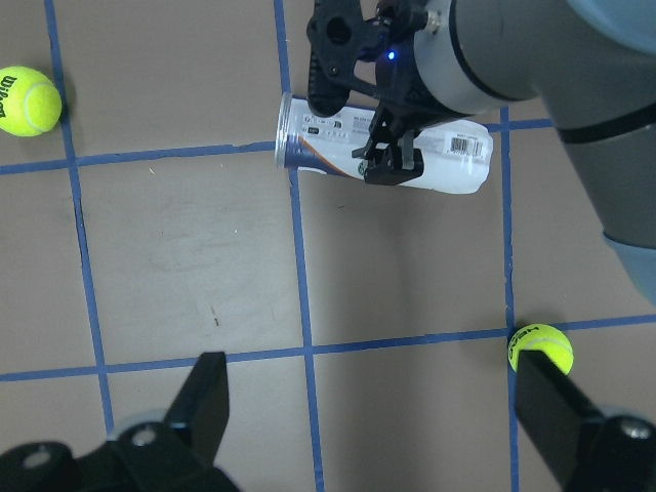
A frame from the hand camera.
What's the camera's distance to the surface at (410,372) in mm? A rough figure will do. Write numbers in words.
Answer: Five hundred sixty-four millimetres.
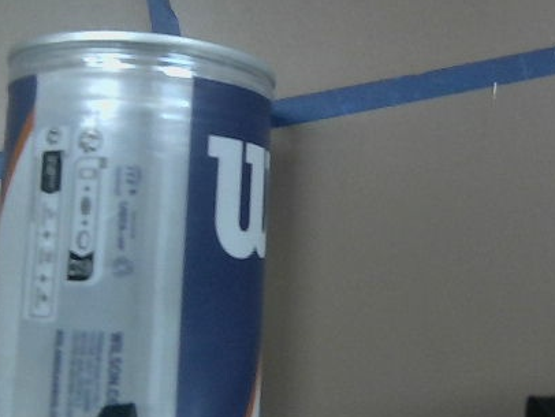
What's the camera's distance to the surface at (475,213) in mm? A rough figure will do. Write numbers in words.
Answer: Two hundred thirteen millimetres.
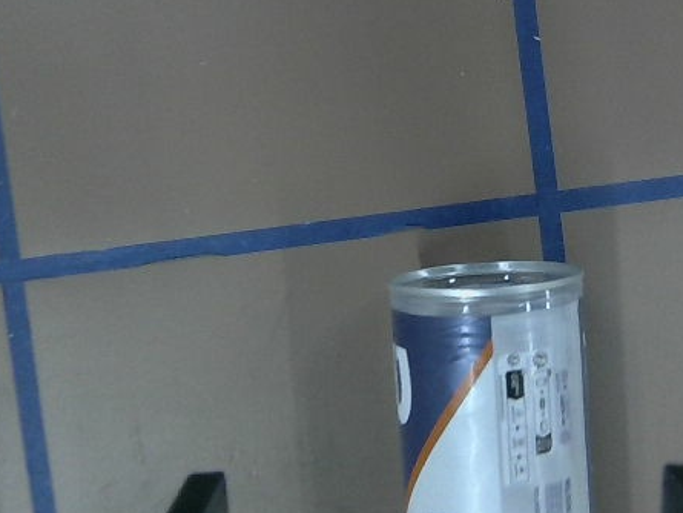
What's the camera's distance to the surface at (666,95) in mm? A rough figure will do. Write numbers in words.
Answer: Three hundred one millimetres.
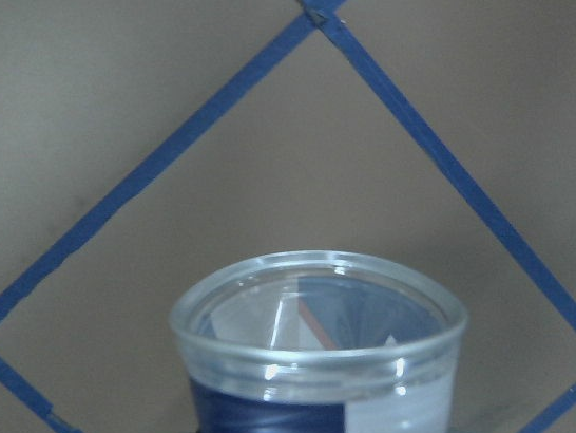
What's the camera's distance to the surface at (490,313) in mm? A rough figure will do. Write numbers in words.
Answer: Two hundred sixty millimetres.
